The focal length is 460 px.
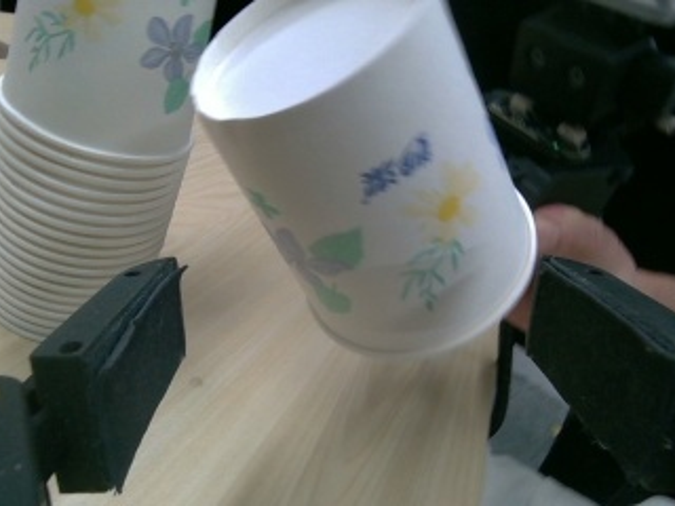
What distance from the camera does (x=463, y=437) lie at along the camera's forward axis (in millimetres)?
275

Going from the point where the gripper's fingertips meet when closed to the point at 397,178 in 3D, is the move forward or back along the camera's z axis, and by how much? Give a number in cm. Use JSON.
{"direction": "back", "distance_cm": 1.9}

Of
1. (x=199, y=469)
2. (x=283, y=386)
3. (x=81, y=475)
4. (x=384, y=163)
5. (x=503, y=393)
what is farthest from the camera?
(x=503, y=393)

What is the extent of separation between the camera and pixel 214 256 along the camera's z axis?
0.992 ft

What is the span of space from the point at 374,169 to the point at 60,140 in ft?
0.383

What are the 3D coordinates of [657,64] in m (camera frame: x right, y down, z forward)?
(0.109, -0.065, 0.161)

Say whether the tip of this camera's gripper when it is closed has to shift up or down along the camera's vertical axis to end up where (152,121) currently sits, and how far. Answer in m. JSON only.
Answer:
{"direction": "up", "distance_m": 0.054}

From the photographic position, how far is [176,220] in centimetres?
31.4

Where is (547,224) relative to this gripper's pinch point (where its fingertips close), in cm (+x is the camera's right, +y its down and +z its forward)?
(7.3, -1.8, 5.8)

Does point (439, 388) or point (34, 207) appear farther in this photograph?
point (439, 388)

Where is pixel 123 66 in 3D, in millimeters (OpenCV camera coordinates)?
(-68, -59, 142)

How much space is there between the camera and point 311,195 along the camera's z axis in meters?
0.096

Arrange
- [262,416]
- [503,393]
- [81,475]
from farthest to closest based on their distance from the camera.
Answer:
[503,393] → [262,416] → [81,475]

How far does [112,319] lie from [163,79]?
0.358ft

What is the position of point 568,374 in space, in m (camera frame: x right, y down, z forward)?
(0.042, 0.022, 0.086)

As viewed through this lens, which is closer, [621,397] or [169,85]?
[621,397]

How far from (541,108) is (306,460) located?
186 millimetres

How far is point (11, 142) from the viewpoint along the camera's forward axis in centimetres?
15.2

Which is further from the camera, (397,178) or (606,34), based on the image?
(606,34)

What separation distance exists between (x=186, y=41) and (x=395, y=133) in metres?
0.100

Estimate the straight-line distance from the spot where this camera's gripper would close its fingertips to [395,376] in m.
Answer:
0.194

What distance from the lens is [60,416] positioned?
2.43 inches

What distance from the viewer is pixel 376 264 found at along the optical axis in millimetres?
108

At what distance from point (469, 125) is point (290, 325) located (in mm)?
206

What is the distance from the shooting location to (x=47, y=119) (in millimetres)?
146

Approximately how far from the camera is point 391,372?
0.293 meters

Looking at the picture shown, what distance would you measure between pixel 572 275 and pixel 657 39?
0.427ft
